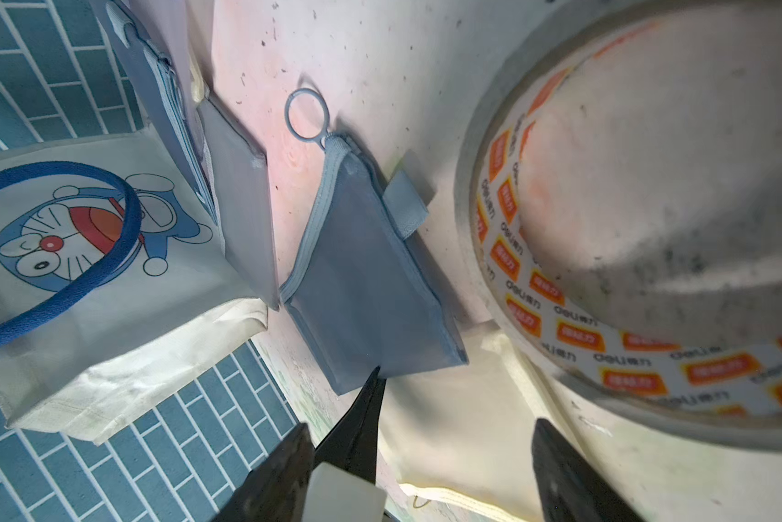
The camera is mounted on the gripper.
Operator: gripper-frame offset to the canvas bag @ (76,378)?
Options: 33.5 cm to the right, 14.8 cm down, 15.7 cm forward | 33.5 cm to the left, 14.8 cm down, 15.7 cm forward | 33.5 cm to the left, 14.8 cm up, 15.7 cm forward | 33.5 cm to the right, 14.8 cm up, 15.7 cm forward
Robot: 33.5 cm to the left, 14.8 cm down, 15.7 cm forward
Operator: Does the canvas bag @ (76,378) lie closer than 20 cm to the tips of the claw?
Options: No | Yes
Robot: No
